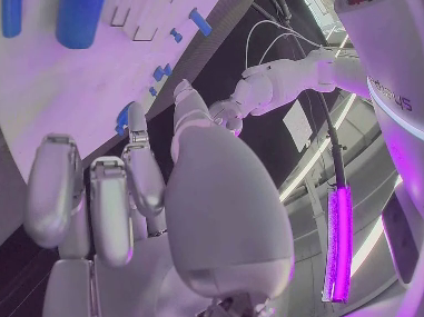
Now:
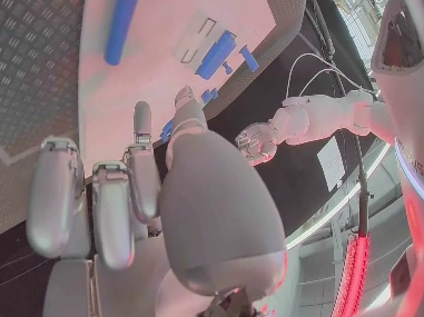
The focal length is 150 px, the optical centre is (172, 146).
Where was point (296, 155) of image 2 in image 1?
[262, 124]
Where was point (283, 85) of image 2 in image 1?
[241, 55]
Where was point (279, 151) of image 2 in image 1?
[245, 124]
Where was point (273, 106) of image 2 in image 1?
[232, 80]
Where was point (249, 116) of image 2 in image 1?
[210, 93]
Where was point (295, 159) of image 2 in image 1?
[261, 129]
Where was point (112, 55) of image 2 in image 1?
[12, 20]
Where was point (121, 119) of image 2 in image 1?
[57, 112]
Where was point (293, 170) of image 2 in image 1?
[260, 139]
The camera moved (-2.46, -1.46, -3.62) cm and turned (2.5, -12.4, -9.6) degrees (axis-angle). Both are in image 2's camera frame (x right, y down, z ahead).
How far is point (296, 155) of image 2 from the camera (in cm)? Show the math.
Match in image 1: (262, 124)
Lens distortion: too large to triangulate
Estimated depth ≈ 87.1 cm
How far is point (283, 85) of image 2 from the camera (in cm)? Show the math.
Match in image 1: (241, 55)
Lens distortion: too large to triangulate
Estimated depth ≈ 77.8 cm
